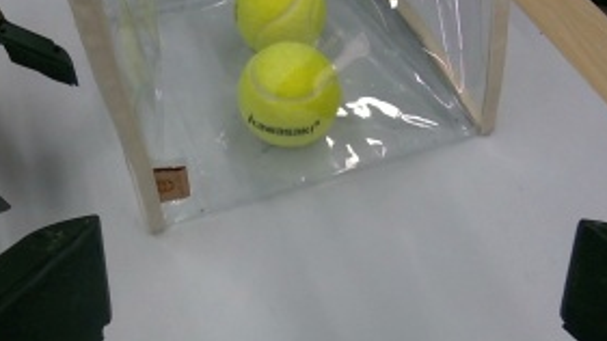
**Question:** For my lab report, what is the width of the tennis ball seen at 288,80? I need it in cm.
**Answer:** ~6.3 cm

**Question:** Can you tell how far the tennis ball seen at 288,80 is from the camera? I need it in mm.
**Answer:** ~282 mm

